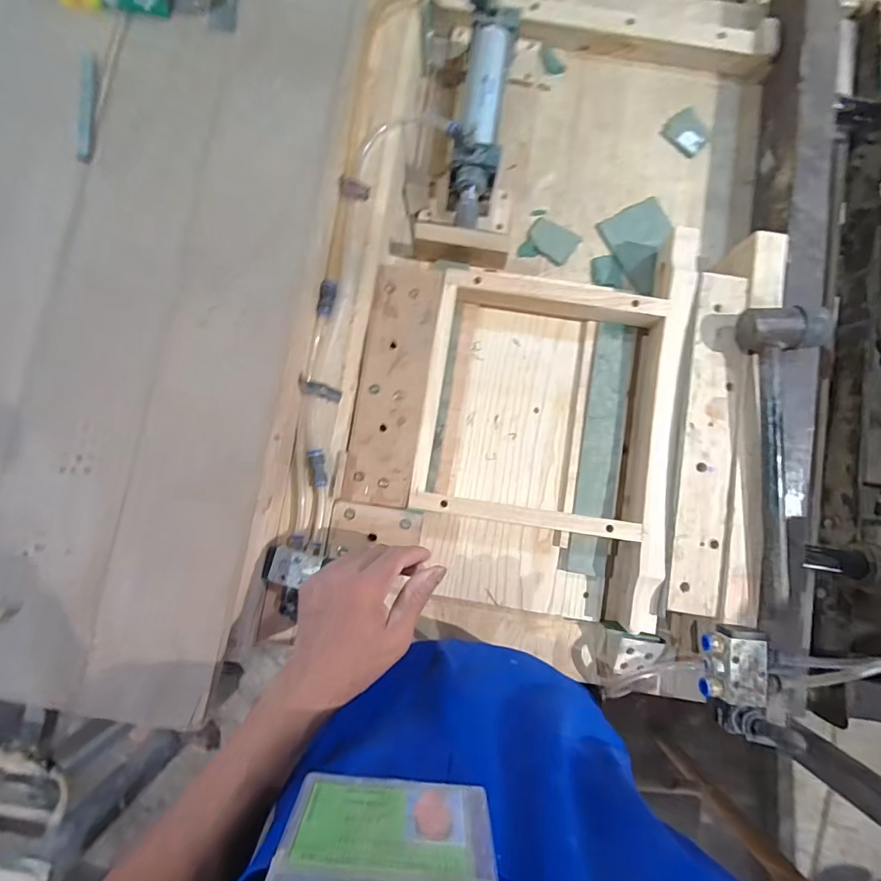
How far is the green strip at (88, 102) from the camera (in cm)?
47.2
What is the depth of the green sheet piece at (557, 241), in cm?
62.8
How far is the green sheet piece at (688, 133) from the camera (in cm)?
64.8
